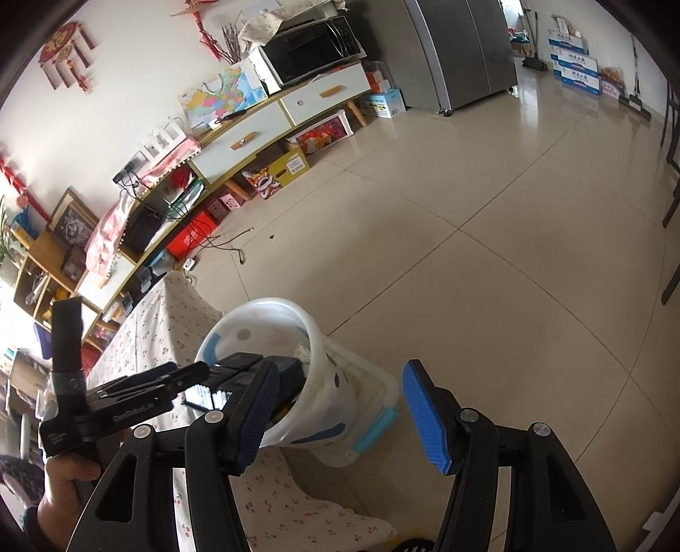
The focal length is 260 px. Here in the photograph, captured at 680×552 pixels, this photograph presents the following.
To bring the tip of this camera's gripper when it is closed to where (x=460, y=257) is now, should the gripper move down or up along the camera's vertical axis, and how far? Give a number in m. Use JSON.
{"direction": "up", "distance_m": 0.141}

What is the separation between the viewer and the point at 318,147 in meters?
1.20

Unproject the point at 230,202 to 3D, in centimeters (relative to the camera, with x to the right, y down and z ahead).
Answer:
(-56.7, -49.1, 118.5)

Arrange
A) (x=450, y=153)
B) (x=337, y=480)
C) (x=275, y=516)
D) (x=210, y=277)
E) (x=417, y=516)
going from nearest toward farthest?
(x=275, y=516)
(x=417, y=516)
(x=337, y=480)
(x=450, y=153)
(x=210, y=277)

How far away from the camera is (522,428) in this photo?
1.193 ft

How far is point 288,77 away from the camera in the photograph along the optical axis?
0.82 meters

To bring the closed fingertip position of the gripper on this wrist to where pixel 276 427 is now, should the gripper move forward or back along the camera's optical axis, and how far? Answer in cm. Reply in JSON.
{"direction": "forward", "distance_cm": 9.3}

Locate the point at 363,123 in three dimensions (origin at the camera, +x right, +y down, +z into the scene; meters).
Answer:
(0.117, -0.969, 1.209)

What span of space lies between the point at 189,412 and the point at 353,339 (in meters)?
0.40

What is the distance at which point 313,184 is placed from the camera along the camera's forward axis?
1.05 meters

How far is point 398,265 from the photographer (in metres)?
0.66

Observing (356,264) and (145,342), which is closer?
(145,342)

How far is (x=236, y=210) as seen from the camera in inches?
47.46

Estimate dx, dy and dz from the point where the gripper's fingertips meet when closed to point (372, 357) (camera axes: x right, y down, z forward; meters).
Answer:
(0.066, 0.092, 0.428)

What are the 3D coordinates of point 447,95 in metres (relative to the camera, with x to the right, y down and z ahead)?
(0.512, -0.983, 0.906)

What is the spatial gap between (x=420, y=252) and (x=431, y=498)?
57.5 centimetres

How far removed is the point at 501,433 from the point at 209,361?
348 millimetres

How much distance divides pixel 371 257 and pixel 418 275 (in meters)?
0.15

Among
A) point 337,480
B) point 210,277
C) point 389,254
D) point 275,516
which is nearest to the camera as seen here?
point 275,516

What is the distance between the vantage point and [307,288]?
0.73 m

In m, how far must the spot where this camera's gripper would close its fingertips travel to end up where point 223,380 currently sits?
0.18

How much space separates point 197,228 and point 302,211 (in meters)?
0.61

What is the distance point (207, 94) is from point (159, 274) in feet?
3.15

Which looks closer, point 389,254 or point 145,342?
point 145,342

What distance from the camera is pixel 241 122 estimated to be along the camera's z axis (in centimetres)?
90.0

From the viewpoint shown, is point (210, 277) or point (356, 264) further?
point (210, 277)

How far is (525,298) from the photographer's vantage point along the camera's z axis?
48.4 centimetres
